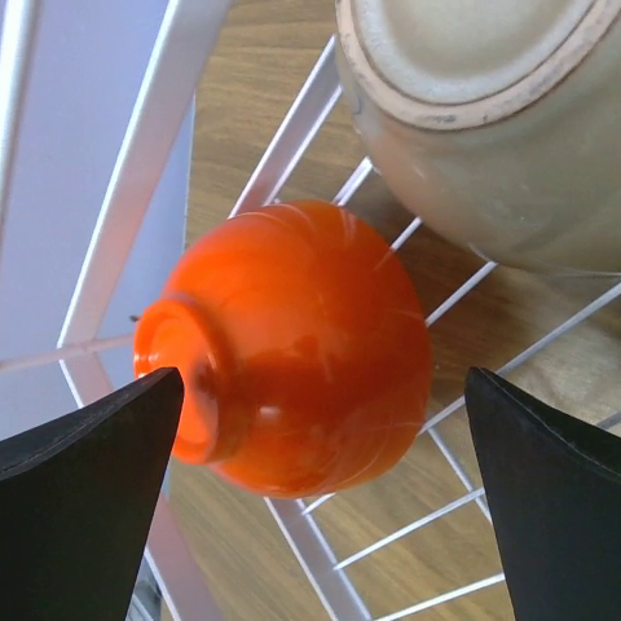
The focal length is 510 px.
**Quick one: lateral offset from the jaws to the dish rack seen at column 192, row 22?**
Left 3.0 centimeters.

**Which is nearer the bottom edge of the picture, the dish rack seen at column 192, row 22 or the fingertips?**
The fingertips.

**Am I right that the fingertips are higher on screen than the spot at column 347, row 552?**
Yes.

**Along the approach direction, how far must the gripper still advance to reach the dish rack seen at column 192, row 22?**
5.0 centimeters.

